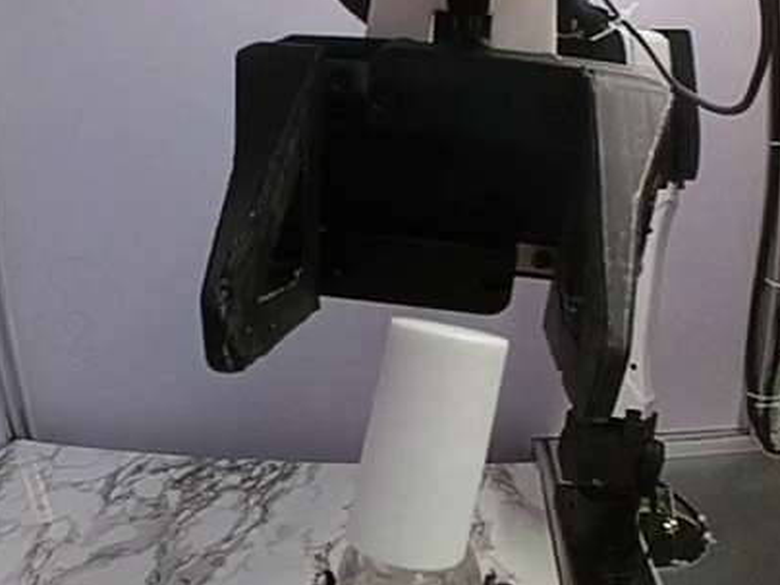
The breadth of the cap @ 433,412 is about 1.5 centimeters.
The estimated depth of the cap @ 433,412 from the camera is 7.7 centimeters.
